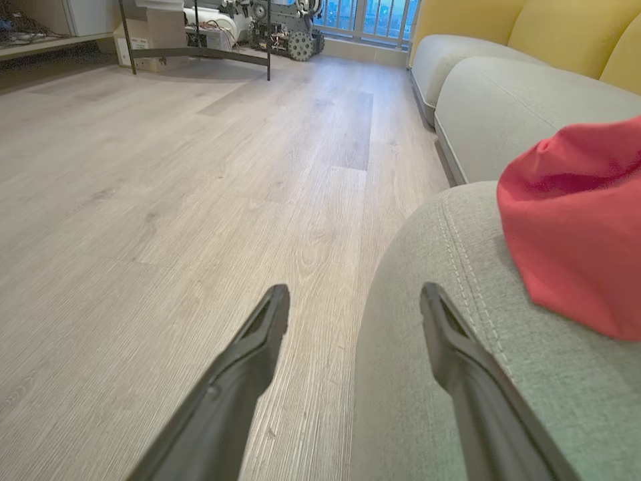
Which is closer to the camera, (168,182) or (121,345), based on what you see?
(121,345)

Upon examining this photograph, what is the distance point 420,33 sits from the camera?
234.4 cm

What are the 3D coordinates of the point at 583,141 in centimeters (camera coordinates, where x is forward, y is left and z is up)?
(14.6, -12.4, 4.7)

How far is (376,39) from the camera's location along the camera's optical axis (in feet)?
10.60

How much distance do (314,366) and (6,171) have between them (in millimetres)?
1001

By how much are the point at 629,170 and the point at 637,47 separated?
1465mm

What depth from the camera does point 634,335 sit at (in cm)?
13.1

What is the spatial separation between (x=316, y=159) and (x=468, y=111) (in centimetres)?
50.9

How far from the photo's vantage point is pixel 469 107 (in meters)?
0.94

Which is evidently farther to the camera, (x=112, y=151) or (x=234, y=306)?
(x=112, y=151)

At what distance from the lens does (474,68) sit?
1059 millimetres

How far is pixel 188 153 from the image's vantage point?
110.9 centimetres

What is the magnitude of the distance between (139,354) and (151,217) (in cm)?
38.5

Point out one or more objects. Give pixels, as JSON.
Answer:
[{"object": "seat", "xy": [526, 388]}]

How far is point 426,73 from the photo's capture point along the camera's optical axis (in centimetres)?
165.5

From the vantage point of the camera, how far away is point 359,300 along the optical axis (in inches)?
24.97

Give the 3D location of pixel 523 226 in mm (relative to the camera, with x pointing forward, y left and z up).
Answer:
(173, -111, 7)
